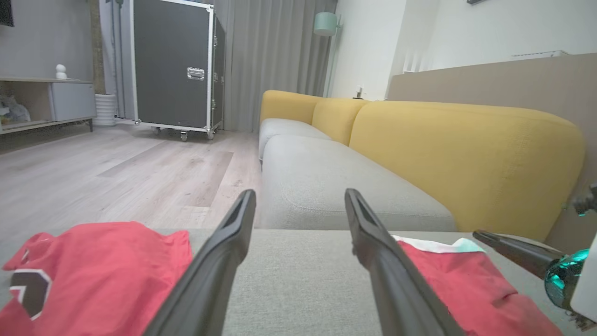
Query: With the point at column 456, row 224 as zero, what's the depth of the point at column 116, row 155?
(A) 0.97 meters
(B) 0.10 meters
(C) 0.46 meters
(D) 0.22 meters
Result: A
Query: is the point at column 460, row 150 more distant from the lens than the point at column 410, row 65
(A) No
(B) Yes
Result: A
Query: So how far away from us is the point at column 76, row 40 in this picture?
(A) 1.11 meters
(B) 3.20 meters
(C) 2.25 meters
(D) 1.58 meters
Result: C
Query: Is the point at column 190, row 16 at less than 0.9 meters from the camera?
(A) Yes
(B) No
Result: B
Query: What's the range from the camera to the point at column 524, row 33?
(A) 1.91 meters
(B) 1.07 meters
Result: B
